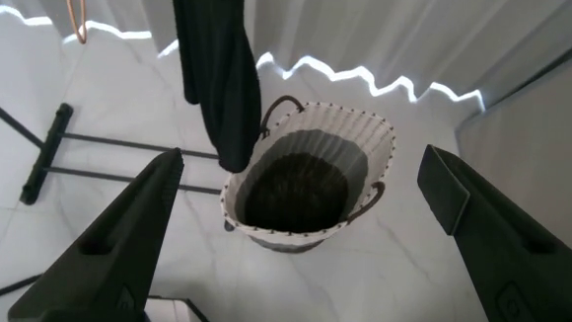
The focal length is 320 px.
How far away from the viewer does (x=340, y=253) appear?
1.20 m

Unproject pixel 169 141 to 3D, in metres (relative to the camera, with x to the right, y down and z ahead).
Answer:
(-0.465, -0.077, 1.261)

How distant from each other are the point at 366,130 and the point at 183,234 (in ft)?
2.37

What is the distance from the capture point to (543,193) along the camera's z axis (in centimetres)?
108.1

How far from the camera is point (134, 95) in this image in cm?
131.3

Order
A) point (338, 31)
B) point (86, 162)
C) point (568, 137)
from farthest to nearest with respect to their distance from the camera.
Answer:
point (338, 31) > point (86, 162) > point (568, 137)

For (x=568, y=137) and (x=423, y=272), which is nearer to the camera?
(x=568, y=137)

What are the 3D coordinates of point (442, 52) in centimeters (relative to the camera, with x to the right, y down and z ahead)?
(65.9, -45.6, 136.3)

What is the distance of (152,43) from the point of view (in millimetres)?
1422

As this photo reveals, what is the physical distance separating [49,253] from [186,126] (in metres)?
0.65

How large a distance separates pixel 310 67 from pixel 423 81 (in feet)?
1.76

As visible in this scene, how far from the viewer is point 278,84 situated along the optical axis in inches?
56.74

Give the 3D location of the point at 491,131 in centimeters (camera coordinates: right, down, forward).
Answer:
(83.9, -11.9, 131.8)

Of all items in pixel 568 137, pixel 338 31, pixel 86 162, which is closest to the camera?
pixel 568 137

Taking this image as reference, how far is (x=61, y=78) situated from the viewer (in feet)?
4.23

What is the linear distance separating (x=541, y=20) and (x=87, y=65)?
178.2 centimetres

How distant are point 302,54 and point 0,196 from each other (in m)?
1.32

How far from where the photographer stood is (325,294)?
44.58 inches

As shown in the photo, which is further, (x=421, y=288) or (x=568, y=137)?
(x=421, y=288)

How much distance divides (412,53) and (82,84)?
139.7cm

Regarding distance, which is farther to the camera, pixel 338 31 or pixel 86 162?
pixel 338 31

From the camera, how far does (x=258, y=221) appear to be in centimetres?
114.6

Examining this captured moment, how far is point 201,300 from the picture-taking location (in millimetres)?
1065
